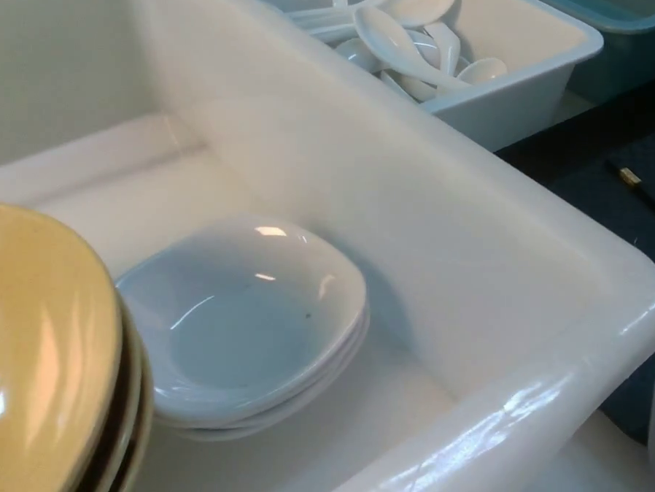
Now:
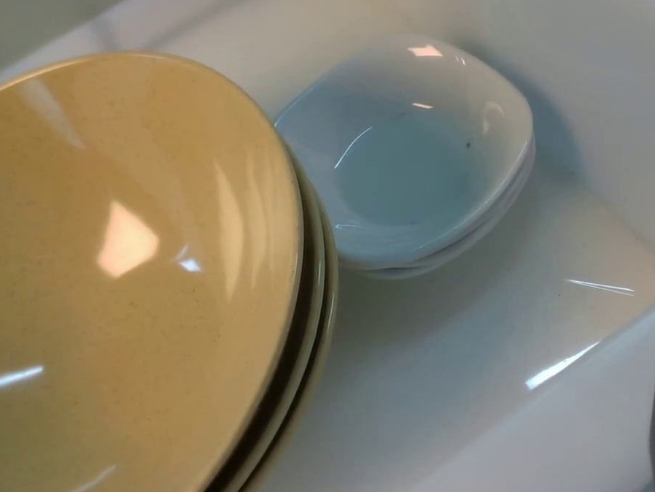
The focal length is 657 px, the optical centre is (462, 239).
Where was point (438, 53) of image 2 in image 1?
[282, 233]
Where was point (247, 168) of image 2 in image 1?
[73, 313]
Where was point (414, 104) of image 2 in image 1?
[257, 275]
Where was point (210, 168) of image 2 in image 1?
[35, 316]
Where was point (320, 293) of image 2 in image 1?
[126, 434]
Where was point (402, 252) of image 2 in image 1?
[225, 409]
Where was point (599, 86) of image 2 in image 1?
[420, 263]
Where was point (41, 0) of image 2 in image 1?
out of view
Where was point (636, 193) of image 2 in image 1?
[454, 361]
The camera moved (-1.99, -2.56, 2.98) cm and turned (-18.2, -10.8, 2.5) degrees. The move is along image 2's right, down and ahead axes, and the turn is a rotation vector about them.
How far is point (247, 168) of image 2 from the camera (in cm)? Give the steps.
In image 1: (73, 313)
Lens distortion: small
Corrected for the turn = (73, 313) rotated by (18.2, 10.8, -2.5) degrees = (221, 117)
Parallax in y = 117 - 168 = -51 px
Pixels from centre = 117 - 239 = -122 px
Depth = (focal length * move down - pixels from centre * move ahead) / parallax = (657 * (-2.56) - (-122) * 2.98) / (-51) = (-1681.92 - (-363.56)) / (-51) = -1318.36 / (-51) = 25.9 cm
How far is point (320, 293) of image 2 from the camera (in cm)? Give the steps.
In image 1: (126, 434)
Lens distortion: small
Corrected for the turn = (126, 434) rotated by (18.2, 10.8, -2.5) degrees = (284, 224)
Parallax in y = 224 - 293 = -69 px
Pixels from centre = 224 - 239 = -15 px
Depth = (focal length * move down - pixels from centre * move ahead) / parallax = (657 * (-2.56) - (-15) * 2.98) / (-69) = (-1681.92 - (-44.7)) / (-69) = -1637.22 / (-69) = 23.7 cm
